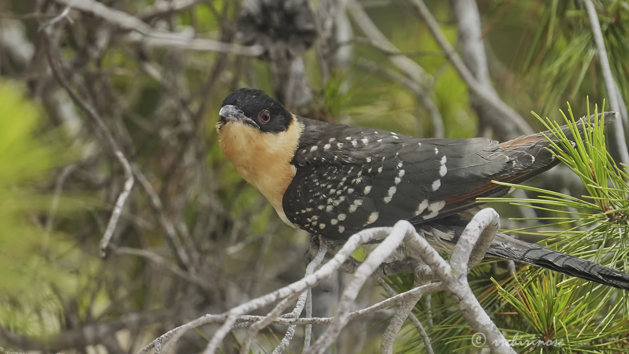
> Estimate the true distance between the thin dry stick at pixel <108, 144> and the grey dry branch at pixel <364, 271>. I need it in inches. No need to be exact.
15 inches.
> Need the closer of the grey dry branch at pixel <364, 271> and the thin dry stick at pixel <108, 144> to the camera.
The grey dry branch.
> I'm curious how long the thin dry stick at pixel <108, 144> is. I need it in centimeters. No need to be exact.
20 centimeters.
